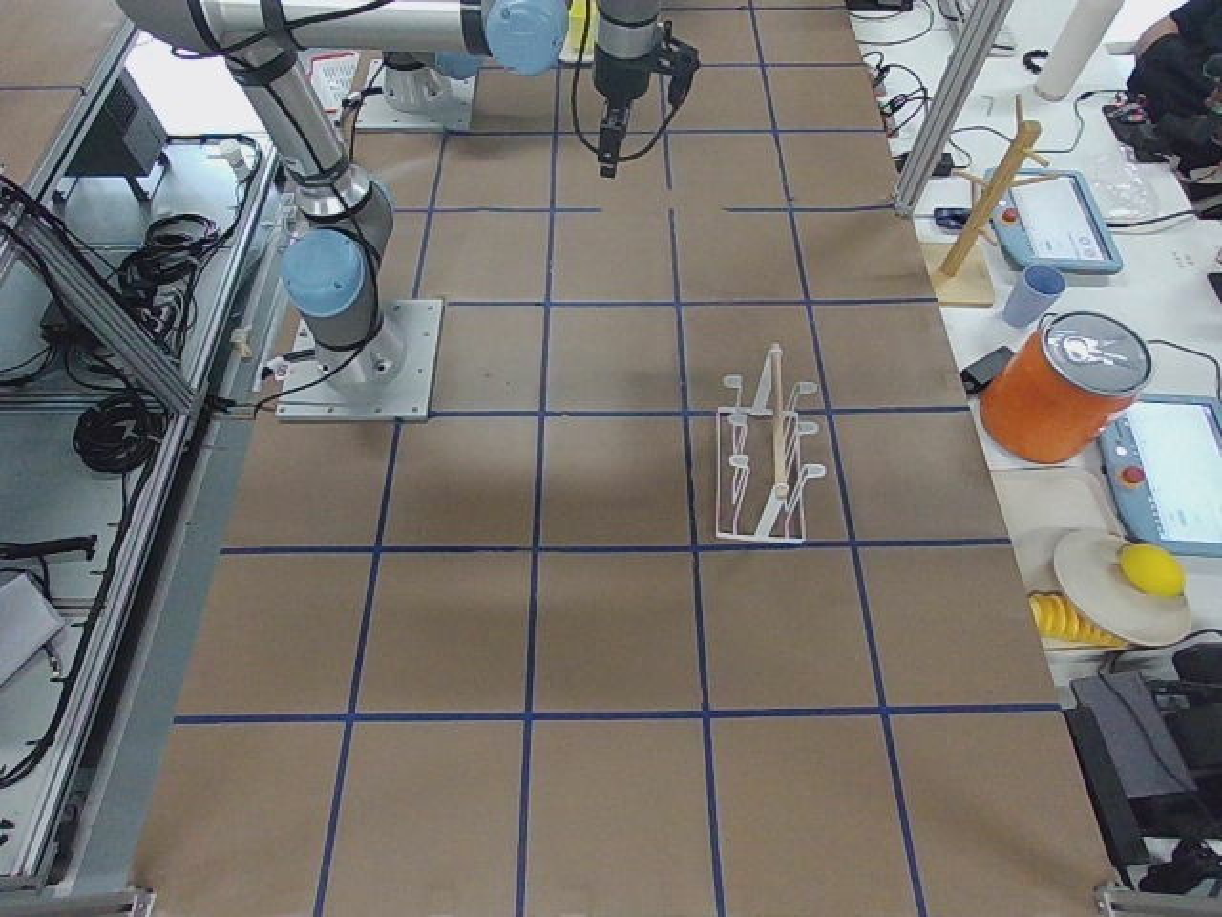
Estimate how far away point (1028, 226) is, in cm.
145.0
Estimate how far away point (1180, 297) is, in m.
1.397
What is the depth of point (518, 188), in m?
1.448
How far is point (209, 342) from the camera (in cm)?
209.1
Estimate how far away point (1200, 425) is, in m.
1.209
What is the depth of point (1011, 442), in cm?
120.3
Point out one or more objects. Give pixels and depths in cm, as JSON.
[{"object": "black cable bundle", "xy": [119, 434], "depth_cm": 196.9}, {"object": "aluminium frame post", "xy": [980, 39], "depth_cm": 110.1}, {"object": "yellow banana toy", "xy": [1056, 616], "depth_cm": 104.2}, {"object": "beige round plate", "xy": [1087, 570], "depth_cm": 108.7}, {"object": "orange cylindrical container", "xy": [1077, 371], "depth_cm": 105.7}, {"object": "yellow lemon", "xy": [1148, 568], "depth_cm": 104.1}]
